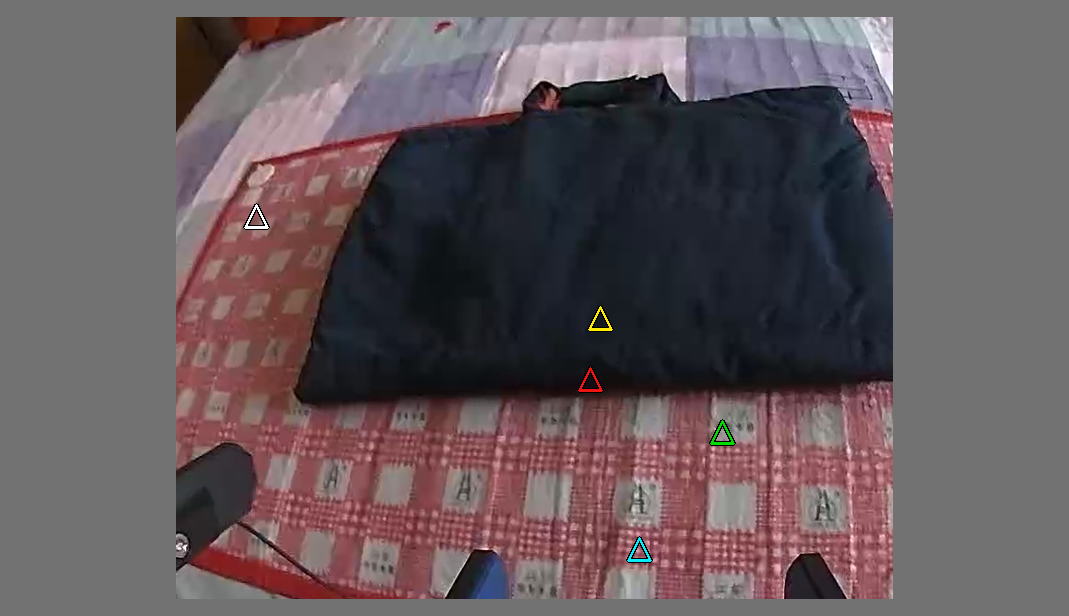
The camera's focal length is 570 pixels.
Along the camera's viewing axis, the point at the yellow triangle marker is 53.8 cm out.
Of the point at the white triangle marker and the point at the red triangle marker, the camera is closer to the point at the red triangle marker.
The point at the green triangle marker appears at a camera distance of 48.8 cm.
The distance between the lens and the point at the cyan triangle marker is 45.5 cm.
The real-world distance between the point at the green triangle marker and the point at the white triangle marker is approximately 83.9 cm.
